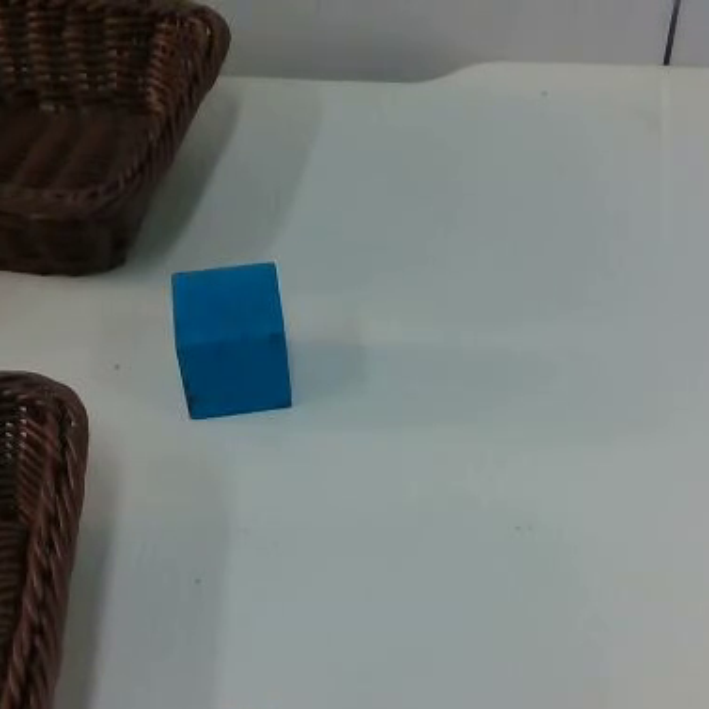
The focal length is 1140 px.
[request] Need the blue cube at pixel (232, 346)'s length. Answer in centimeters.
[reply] 6.6 cm
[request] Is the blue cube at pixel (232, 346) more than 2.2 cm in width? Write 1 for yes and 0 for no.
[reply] 1
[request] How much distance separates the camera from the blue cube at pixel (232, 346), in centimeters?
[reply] 50.3 cm
